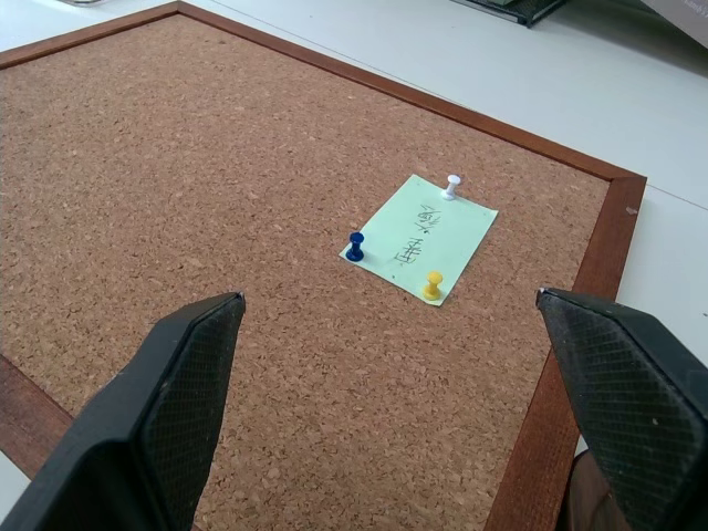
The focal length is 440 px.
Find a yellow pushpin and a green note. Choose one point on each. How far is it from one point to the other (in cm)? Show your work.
Yellow pushpin: at (431, 292), depth ≈ 18.2 cm
Green note: at (422, 232), depth ≈ 20.9 cm
Offset in the image plane ≈ 2.7 cm
Depth offset = 20.9 - 18.2 = 2.7 cm
Total distance = √(offset in the image plane² + depth offset²) = √(2.7² + 2.7²) = 3.8 cm
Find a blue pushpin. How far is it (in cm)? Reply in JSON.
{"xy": [355, 253], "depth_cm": 19.4}
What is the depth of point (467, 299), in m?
0.185
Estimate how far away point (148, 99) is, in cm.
26.7
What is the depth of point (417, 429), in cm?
14.6
